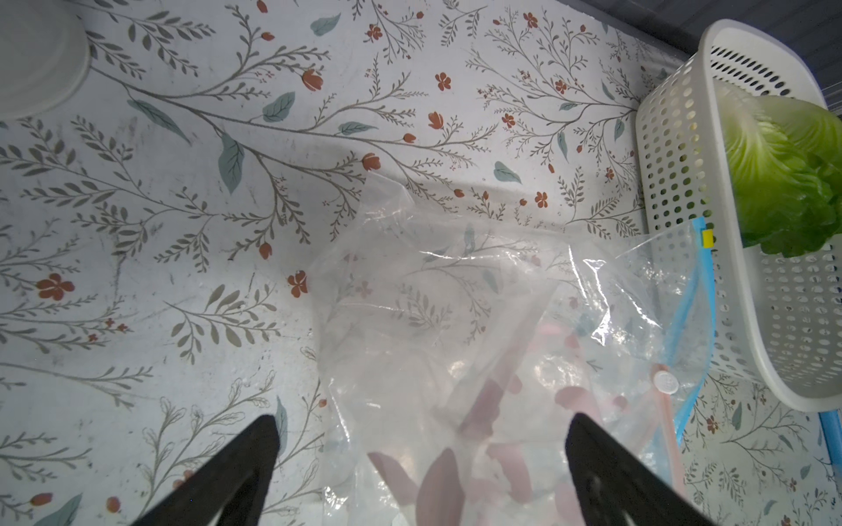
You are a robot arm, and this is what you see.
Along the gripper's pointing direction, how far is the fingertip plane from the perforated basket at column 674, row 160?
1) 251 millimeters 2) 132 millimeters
1)
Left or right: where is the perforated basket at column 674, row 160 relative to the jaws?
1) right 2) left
1)
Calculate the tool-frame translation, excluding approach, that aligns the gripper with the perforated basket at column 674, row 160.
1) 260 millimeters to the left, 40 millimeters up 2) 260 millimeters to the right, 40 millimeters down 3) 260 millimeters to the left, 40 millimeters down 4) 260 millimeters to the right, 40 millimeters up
4)
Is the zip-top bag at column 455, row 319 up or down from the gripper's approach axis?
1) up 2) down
2)
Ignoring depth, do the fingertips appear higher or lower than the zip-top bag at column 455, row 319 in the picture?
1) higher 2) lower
2)
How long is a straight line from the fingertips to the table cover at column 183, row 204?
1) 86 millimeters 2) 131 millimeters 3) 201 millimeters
3)
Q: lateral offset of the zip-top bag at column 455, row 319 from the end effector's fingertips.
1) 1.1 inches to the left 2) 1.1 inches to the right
2)
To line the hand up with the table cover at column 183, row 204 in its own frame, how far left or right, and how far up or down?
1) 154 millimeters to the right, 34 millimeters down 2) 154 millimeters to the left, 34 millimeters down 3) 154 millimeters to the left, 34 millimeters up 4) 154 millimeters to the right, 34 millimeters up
3)
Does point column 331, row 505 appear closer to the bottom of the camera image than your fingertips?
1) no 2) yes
2)
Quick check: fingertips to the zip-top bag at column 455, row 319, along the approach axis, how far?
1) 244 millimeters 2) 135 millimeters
2)
